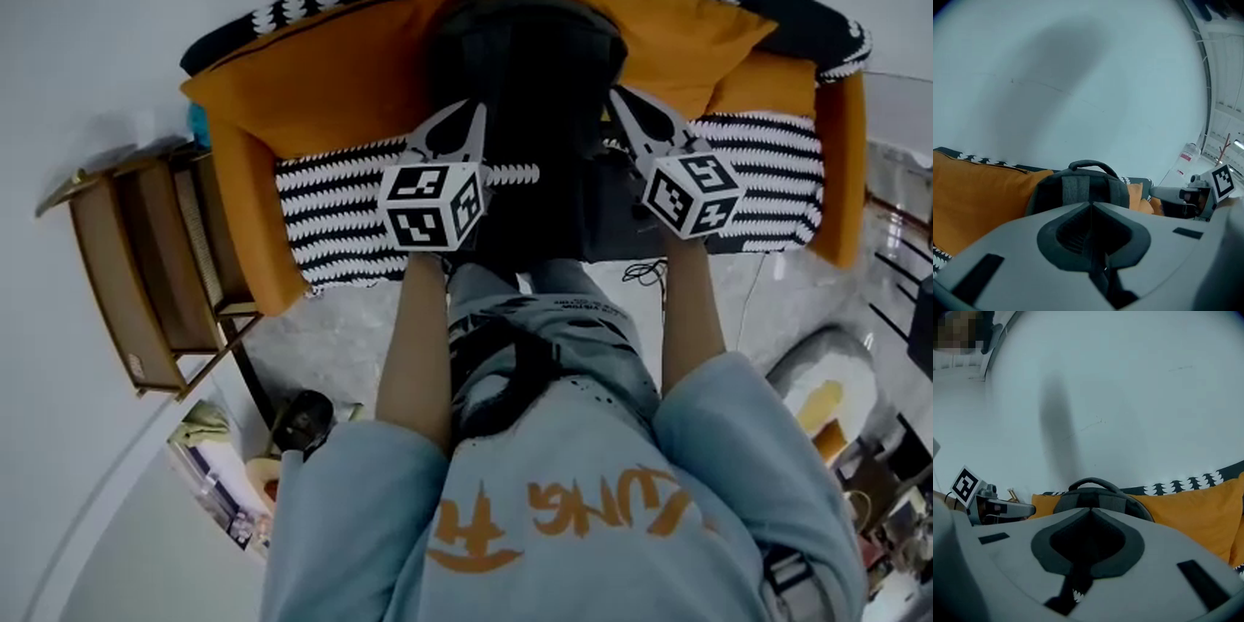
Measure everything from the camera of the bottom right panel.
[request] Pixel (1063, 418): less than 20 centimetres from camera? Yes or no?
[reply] No
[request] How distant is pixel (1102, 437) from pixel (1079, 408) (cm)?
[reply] 15.3 centimetres
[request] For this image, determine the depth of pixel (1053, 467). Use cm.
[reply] 56.4 centimetres
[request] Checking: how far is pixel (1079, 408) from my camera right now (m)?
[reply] 0.339 metres
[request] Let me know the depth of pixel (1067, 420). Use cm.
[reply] 38.6 centimetres
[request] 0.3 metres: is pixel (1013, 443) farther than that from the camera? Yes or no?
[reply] Yes
